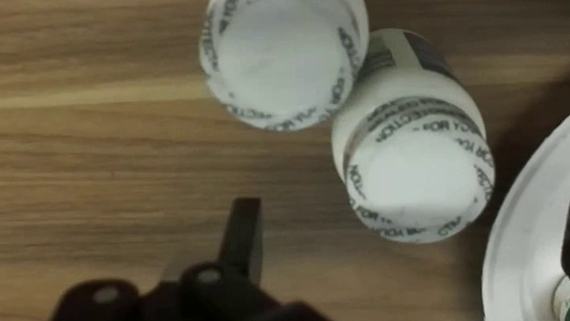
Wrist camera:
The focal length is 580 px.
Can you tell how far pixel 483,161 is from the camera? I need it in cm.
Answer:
approx. 15.1 centimeters
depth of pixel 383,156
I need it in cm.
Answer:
approx. 15.1 centimeters
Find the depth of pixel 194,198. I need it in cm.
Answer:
approx. 25.7 centimeters
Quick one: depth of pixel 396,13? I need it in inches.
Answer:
approx. 8.5 inches
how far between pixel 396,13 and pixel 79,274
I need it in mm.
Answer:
approx. 186 millimeters
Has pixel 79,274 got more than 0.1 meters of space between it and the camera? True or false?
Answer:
true
